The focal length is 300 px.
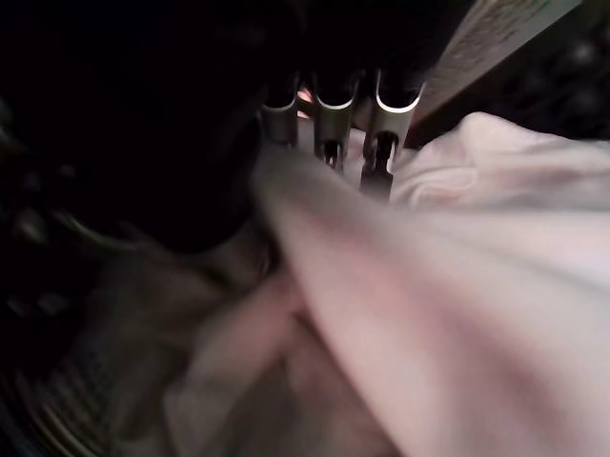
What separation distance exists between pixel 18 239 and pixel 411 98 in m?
0.15

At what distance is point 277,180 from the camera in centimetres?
10.7

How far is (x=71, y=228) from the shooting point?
119 millimetres

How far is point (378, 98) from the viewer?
0.299ft

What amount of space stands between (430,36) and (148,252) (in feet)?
0.35

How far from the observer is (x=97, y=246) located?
116 mm

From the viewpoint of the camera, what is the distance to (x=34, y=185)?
0.12 m

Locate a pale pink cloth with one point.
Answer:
(458, 286)

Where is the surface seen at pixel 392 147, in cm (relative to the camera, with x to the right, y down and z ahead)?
(3.4, -3.2, 10.2)

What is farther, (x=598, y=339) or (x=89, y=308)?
(x=89, y=308)

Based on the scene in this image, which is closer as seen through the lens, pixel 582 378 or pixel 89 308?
pixel 582 378

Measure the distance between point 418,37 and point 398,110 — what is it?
0.03 metres

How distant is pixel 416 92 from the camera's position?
86 millimetres

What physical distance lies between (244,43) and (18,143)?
3.45 inches

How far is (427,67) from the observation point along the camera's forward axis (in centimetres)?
7.2

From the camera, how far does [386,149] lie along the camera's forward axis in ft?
0.34

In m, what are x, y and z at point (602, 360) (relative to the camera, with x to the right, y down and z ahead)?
(0.085, 0.032, 0.081)
